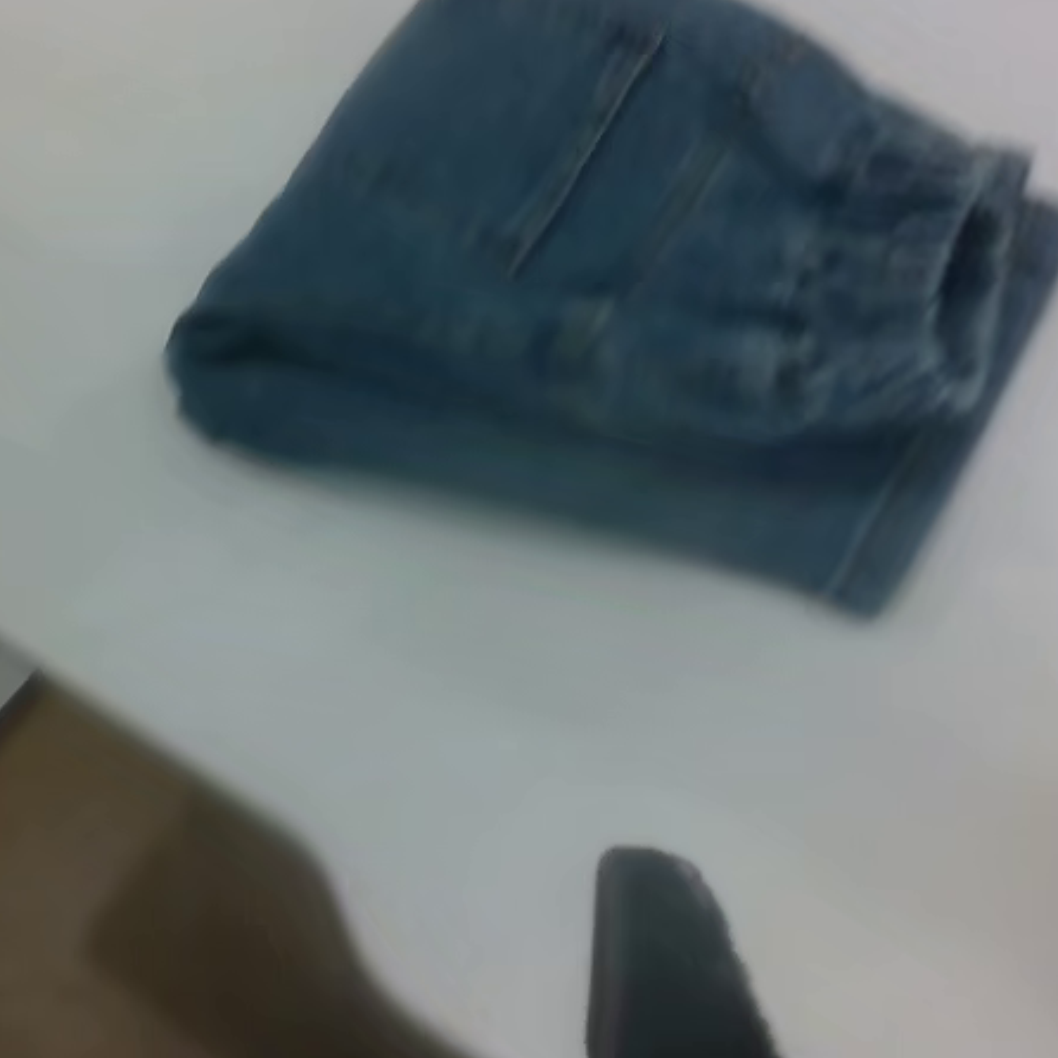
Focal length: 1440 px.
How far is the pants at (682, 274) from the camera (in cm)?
50.3
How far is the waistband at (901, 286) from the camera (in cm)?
43.9
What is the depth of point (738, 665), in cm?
44.6
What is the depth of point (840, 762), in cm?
42.7
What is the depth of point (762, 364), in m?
0.437
